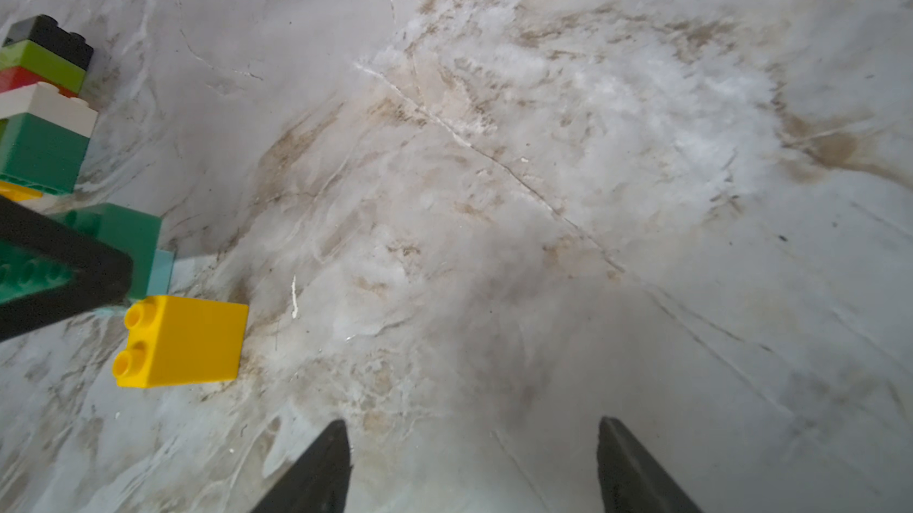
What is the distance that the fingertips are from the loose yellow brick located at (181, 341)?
12.6 centimetres.
